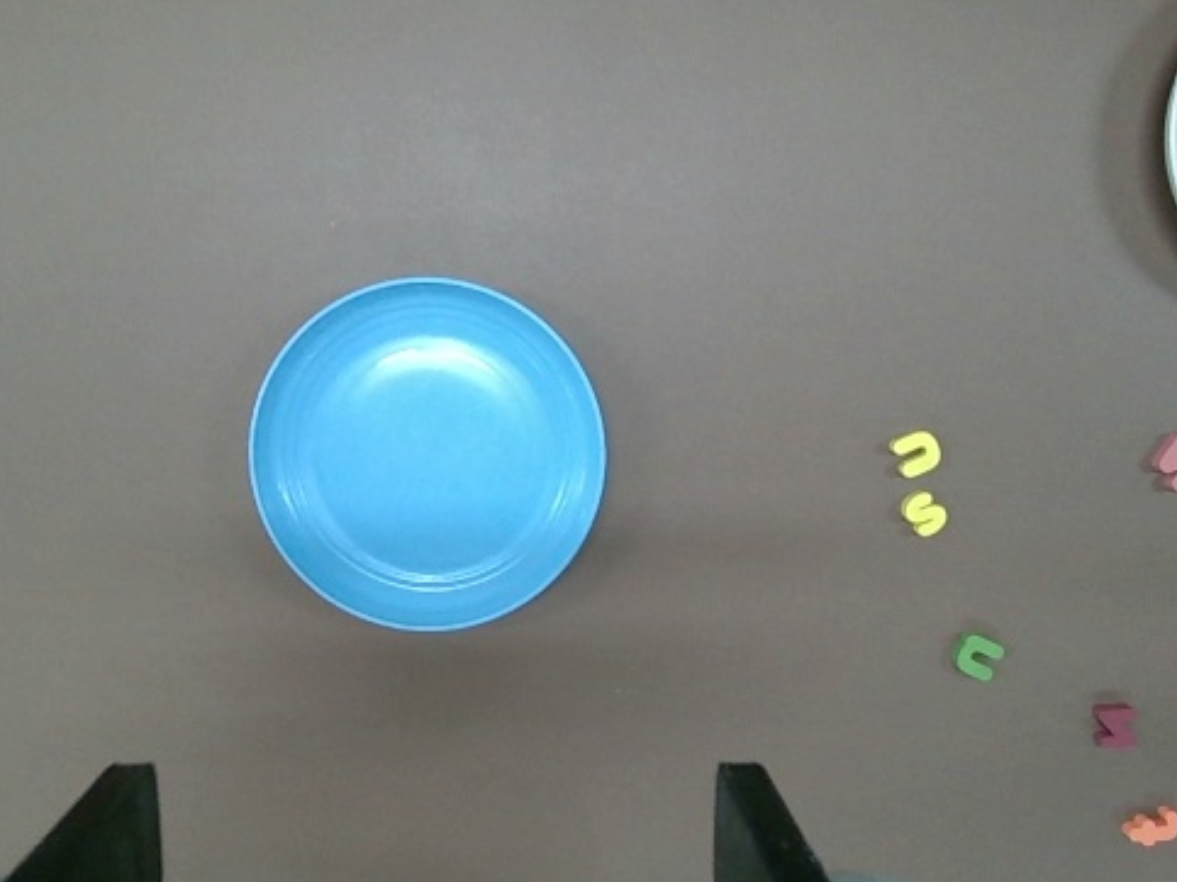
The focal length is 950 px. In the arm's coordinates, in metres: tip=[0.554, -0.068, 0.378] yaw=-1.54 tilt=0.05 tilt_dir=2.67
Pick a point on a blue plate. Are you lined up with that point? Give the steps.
Blue plate: at (430, 434)
Going straight down, the gripper lands at: (497, 449)
Gap right in the image ≈ -0.038 m
Gap up in the image ≈ 0.009 m
Image right, in the arm's axes = (cos(yaw), sin(yaw)) = (cos(-1.54), sin(-1.54)) = (0.031, -1.000)
Image up, in the arm's axes = (-sin(yaw), cos(yaw)) = (1.000, 0.031)
Move = gap right * image right + gap up * image up = -0.038 * (0.031, -1.000) + 0.009 * (1.000, 0.031) = (0.008, 0.038) m
Goal = tip + move = (0.554, -0.068) + (0.008, 0.038) = (0.562, -0.030) m
Distance to move = sqrt(0.008^2 + 0.038^2) = 0.039 m
Lined up (within 0.02 m)? 0.039 >= 0.02, so no
